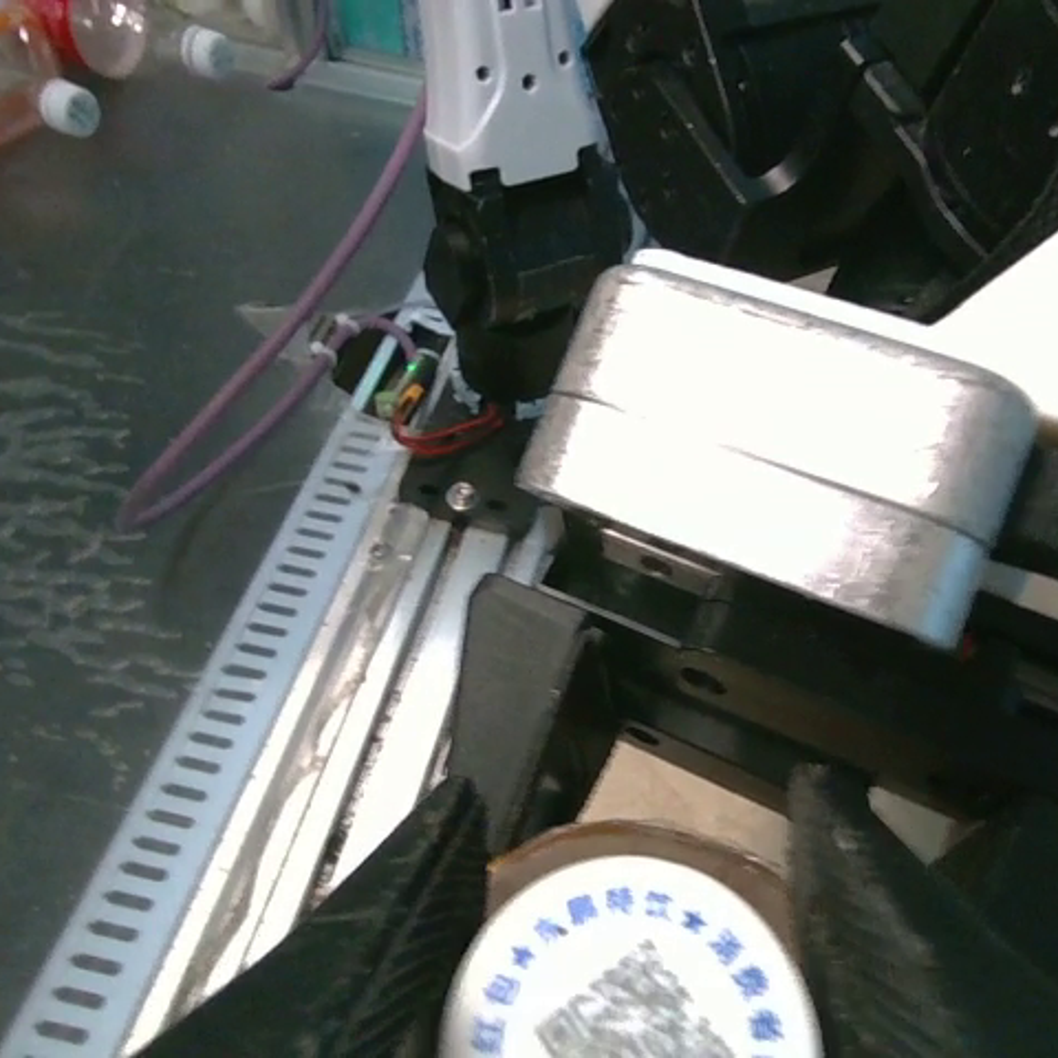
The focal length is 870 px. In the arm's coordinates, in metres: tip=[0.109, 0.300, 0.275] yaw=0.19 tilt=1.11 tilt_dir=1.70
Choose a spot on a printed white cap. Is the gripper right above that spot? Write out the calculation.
Printed white cap: pixel (633, 1010)
Spot straight below the gripper: (553, 1037)
Gap right in the picture ≈ -0.004 m
Gap up in the picture ≈ -0.021 m (as if seen from straight overhead; perspective puts the point's pixel above the landing spot)
Picture right, in the arm's axes = (cos(yaw), sin(yaw)) = (cos(0.19), sin(0.19)) = (0.982, 0.189)
Picture up, in the arm's axes = (-sin(yaw), cos(yaw)) = (-0.189, 0.982)
Move = gap right × picture right + gap up × picture up = -0.004 × (0.982, 0.189) + (-0.021) × (-0.189, 0.982) = (0.000, -0.021) m
Target = tip + move = (0.109, 0.300) + (0.000, -0.021) = (0.109, 0.279) m
Length of the move = √(0.000² + (-0.021)²) = 0.021 m
Lined up (within 0.02 m)? 0.021 ≥ 0.02, so no
